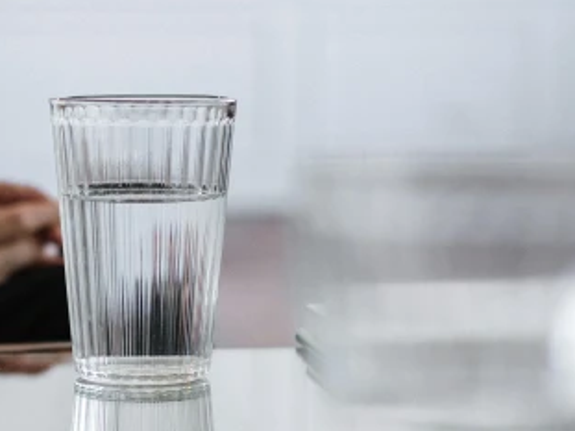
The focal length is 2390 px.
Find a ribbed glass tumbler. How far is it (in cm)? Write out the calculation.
Position in the image: (141, 230)
Endpoints: (141, 385), (145, 97)
Size in the image = sqrt((145 - 141)^2 + (385 - 97)^2) = 288 px
Actual size: about 12.3 cm
Distance = focal length * actual size / size in the image = 2390 * 12.3 / 288 = 102.1 cm
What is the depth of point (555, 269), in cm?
73.7
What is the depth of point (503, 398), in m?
0.795
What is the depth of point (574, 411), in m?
0.792
